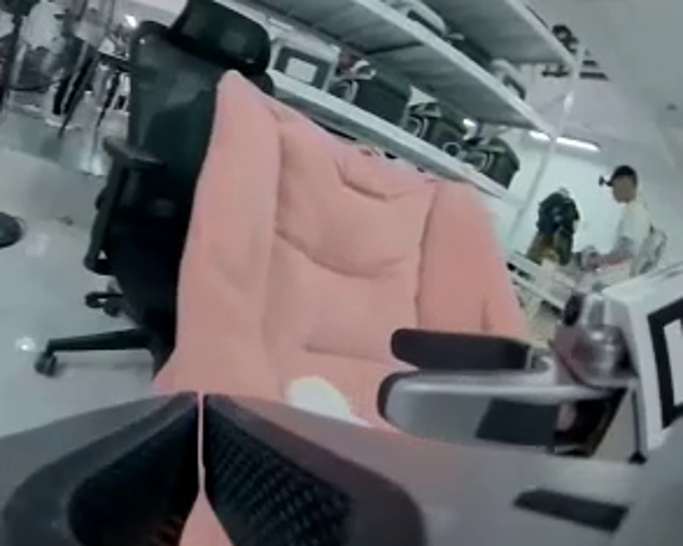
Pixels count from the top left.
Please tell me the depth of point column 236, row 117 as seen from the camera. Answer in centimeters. 44.0cm
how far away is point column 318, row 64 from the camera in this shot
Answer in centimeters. 140.6cm
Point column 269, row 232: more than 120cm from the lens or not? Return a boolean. False
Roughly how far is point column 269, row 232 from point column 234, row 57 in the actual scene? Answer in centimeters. 81.0cm
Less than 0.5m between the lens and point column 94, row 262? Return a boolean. False
